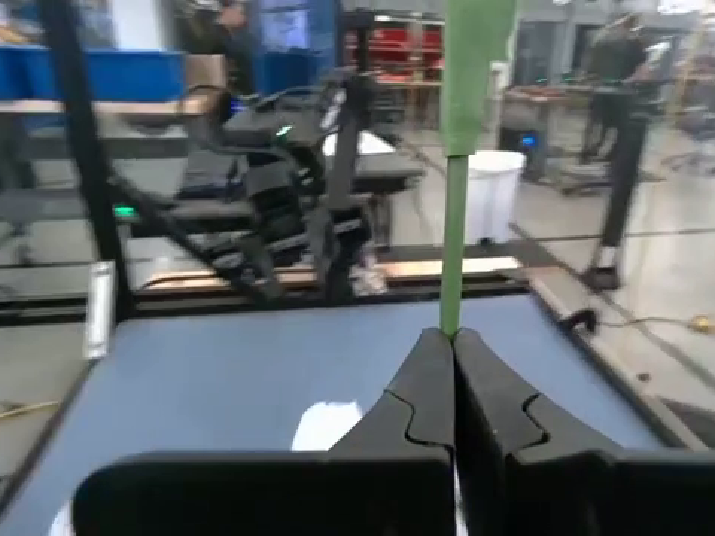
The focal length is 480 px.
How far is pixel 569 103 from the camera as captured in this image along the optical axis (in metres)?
4.220

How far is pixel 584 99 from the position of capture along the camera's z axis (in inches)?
162.91

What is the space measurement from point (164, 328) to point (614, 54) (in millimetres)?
4378

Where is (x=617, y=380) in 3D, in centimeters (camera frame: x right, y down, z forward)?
(39.2, 17.0, 68.7)

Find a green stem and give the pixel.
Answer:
[461, 164]

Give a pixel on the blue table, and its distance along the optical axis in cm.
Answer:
(219, 389), 67.8 cm

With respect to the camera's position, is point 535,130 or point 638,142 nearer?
point 638,142

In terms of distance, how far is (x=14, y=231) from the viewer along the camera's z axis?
310.4cm

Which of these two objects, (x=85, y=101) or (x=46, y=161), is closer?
(x=85, y=101)

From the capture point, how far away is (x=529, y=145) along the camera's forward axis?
4.479m

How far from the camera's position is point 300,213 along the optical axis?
0.554 metres

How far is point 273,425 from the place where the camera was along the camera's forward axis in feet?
2.026

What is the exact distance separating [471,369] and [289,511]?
0.171 ft

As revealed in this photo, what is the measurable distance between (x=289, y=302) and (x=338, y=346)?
0.146m

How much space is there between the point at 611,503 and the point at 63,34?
0.814 metres

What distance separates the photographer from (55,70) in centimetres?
67.9

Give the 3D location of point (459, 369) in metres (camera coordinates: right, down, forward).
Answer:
(0.018, 0.018, 0.082)

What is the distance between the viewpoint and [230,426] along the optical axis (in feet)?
2.013

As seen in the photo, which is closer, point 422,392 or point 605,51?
point 422,392
